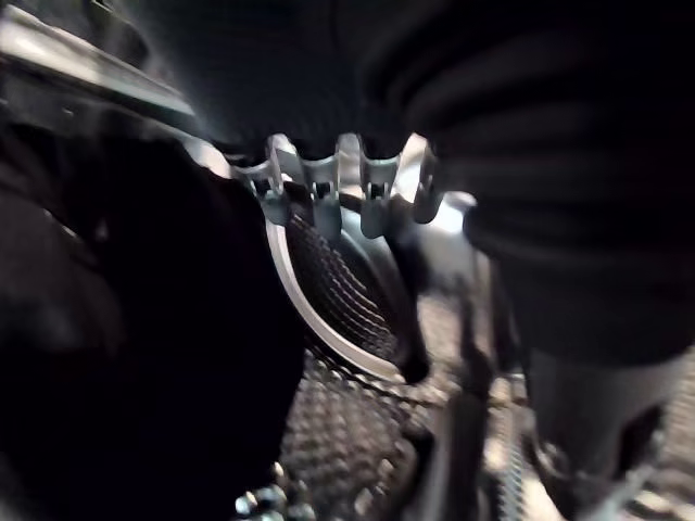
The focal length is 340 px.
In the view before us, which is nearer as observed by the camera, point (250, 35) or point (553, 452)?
point (250, 35)

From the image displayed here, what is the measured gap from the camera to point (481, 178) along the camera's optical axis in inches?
2.55

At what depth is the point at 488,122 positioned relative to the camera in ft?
0.189

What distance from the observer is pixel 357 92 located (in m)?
0.070

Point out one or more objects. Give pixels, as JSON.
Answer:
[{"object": "door ring", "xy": [326, 315]}, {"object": "perforated drum", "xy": [348, 434]}]

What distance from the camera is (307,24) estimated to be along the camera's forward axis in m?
0.062

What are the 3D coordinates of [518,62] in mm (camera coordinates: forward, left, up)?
(51, -24, 33)

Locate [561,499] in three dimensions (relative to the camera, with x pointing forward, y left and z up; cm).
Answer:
(10.6, -6.4, -6.8)

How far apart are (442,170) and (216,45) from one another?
52mm

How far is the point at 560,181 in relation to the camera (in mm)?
55

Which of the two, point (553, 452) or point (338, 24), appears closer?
point (338, 24)

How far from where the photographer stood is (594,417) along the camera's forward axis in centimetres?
7.5

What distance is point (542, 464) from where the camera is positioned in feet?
0.334

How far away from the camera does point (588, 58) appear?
1.89 inches

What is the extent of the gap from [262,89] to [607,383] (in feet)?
0.305

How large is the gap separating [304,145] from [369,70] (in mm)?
39

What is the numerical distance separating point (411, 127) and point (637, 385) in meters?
0.068

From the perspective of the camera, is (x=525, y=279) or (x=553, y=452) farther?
(x=553, y=452)
